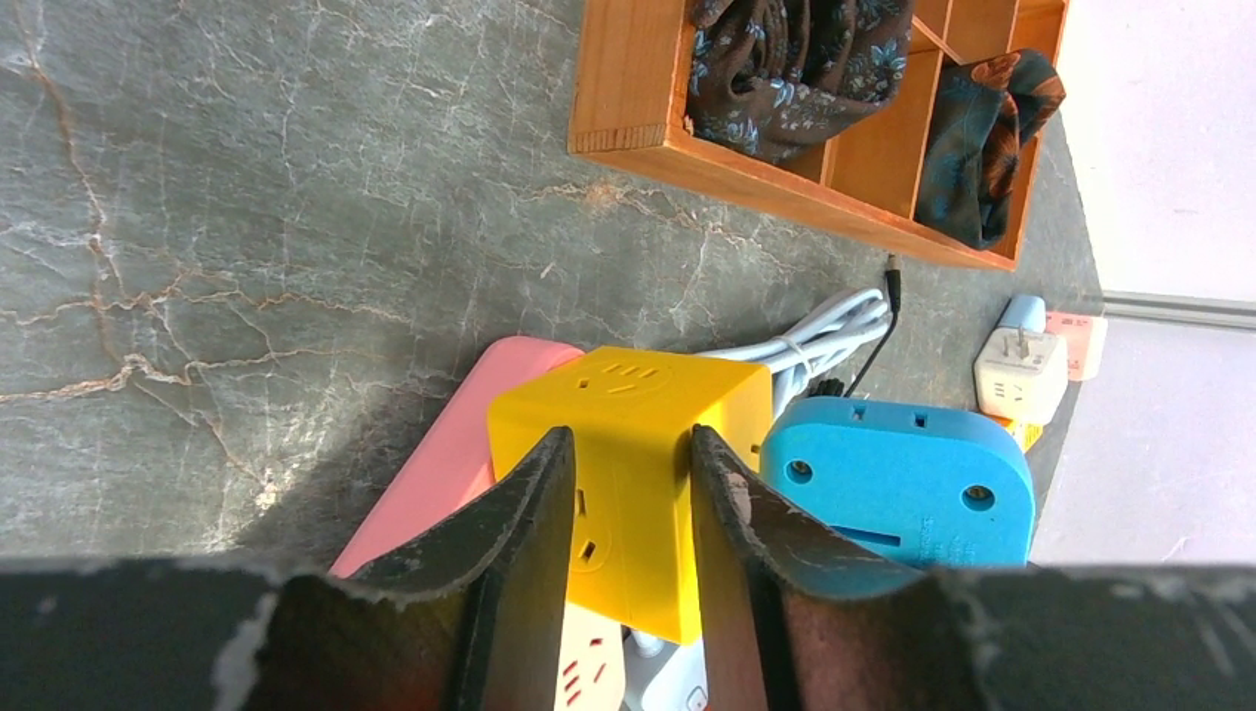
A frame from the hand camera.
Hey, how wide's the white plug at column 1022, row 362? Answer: 7.5 cm
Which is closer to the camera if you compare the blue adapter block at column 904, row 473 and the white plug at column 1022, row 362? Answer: the blue adapter block
